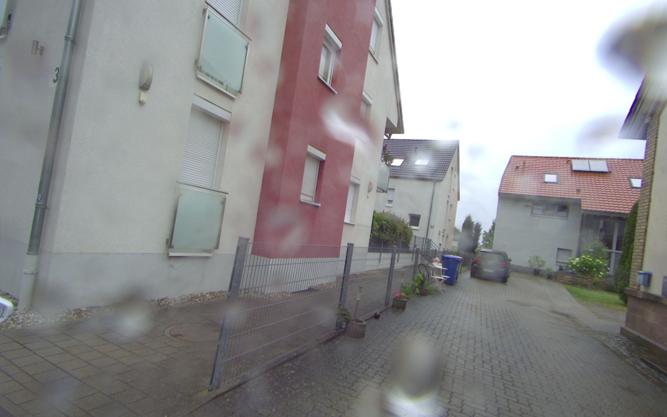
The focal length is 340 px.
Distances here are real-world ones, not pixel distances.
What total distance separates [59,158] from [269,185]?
3648mm

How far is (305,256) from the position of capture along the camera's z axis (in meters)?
8.31

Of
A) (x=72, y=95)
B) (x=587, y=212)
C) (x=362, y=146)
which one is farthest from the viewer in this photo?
(x=587, y=212)

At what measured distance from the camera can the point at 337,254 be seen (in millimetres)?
9877

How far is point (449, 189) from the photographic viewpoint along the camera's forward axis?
2906 centimetres

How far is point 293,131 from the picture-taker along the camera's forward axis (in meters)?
7.29

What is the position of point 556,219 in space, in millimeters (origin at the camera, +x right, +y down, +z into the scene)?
(16471, 96, 25542)

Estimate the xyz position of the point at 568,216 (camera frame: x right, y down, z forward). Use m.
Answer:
(17.29, -0.10, 25.35)

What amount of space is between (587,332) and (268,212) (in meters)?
8.50

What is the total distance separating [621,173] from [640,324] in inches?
956

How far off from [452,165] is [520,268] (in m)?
9.34

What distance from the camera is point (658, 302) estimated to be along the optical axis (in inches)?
283

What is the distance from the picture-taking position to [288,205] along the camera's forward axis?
7462 mm

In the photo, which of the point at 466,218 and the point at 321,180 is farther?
the point at 466,218

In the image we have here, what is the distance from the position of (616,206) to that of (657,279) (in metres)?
19.4

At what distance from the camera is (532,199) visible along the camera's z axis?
85.8 feet

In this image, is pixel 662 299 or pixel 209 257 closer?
pixel 209 257

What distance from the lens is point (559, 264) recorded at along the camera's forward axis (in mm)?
25192

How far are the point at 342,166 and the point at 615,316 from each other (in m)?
10.9

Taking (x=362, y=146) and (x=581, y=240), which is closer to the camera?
(x=362, y=146)

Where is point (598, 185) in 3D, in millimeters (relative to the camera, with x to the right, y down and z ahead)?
(19662, -2351, 25585)

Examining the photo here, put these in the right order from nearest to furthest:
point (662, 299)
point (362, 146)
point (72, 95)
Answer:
point (72, 95) → point (662, 299) → point (362, 146)

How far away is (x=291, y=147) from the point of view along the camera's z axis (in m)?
7.33
